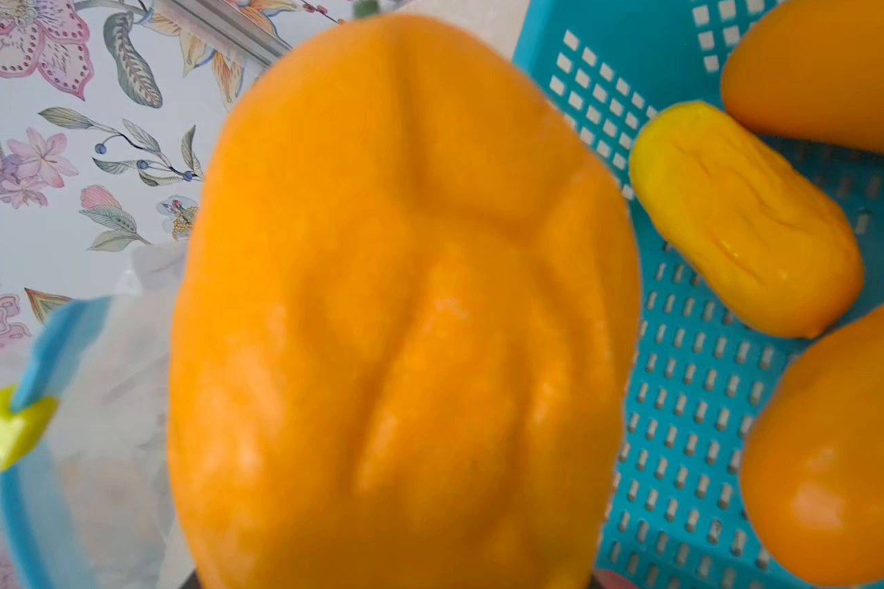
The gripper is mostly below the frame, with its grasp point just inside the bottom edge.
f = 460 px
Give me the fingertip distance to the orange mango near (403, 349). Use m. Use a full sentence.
The separation between the fingertips and the orange mango near (403, 349) measures 0.059 m.

